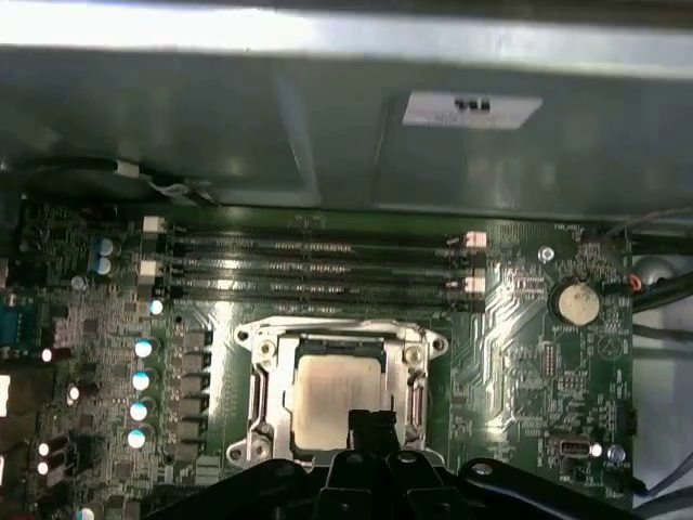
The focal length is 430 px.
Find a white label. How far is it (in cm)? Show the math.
Location: (429, 108)
Edges: (407, 107), (531, 114)
Span in the image = sqrt((531 - 407)^2 + (114 - 107)^2) = 124 px
Real span ≈ 2.9 cm
Depth = focal length * real span / span in the image = 430 * 2.9 / 124 = 10.1 cm
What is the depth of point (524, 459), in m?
0.20
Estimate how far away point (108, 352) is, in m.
0.20
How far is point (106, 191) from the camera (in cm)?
19.5
